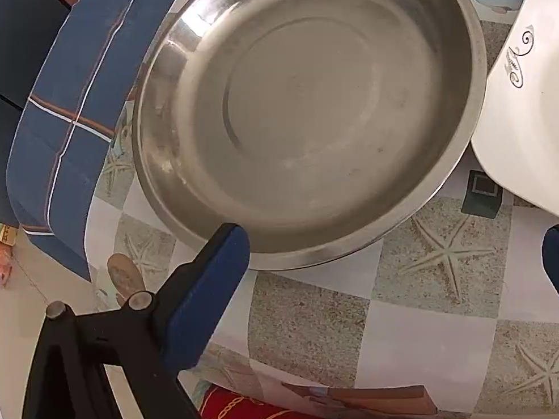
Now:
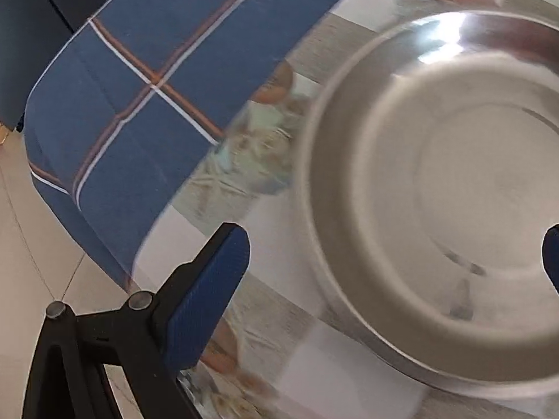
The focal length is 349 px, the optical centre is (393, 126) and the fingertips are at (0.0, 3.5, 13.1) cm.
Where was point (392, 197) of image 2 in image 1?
[210, 129]
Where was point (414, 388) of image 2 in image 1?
[249, 278]
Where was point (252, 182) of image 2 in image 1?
[132, 156]
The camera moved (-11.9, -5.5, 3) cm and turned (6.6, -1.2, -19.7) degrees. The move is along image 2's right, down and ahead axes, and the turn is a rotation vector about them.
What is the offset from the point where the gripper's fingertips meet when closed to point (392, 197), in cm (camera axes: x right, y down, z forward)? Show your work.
Same point in image 1: (210, 129)
Lens distortion: too large to triangulate
Depth ≈ 19.0 cm
Right of the camera = (x - centre x) * depth / focal length = (392 - 393) * 19.0 / 349 = -0.1 cm
Down from the camera = (y - centre y) * depth / focal length = (197 - 126) * 19.0 / 349 = 3.9 cm
Offset = (right, down, depth) - fingertips = (-0.1, 3.9, 19.0) - (0.0, 3.5, 13.1) = (-0.1, 0.4, 5.9) cm
If I closed now, would that point be between the fingertips? no
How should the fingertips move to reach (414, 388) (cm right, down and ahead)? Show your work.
Same point in image 1: (249, 278)
Lens distortion: too large to triangulate
Depth ≈ 13.6 cm
Right of the camera ≈ 1.0 cm
Down from the camera ≈ 12.9 cm
Offset = (right, down, depth) - fingertips = (1.0, 12.9, 13.6) - (0.0, 3.5, 13.1) = (1.0, 9.4, 0.5) cm
If I closed now, would that point be between the fingertips? no
